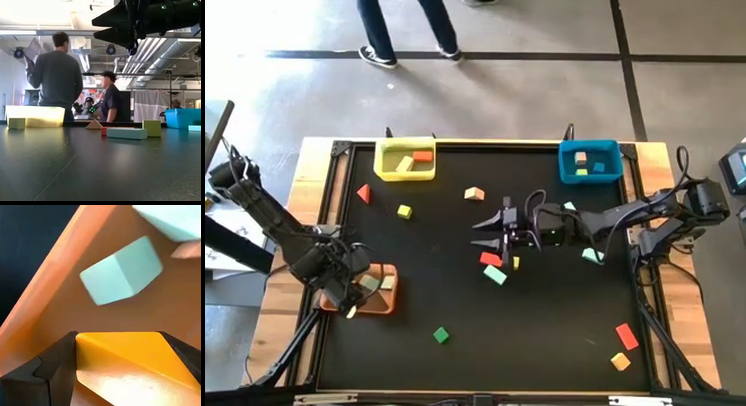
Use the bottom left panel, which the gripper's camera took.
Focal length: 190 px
the yellow wedge block at x=128, y=357 z distance from camera ... 7.5 cm
more distant: the surface at x=196, y=226 or the surface at x=26, y=220 ... the surface at x=26, y=220
the surface at x=95, y=274 observed depth ... 13.3 cm
sensor-to-surface at x=130, y=210 distance ... 13.7 cm
the surface at x=37, y=362 or the surface at x=151, y=309 farther away ... the surface at x=151, y=309
line length the surface at x=37, y=362 to the yellow wedge block at x=128, y=357 ... 3.4 cm
the surface at x=76, y=350 range from camera ... 8.8 cm
estimated 3D distance, the surface at x=95, y=274 to the surface at x=151, y=309 ... 5.6 cm
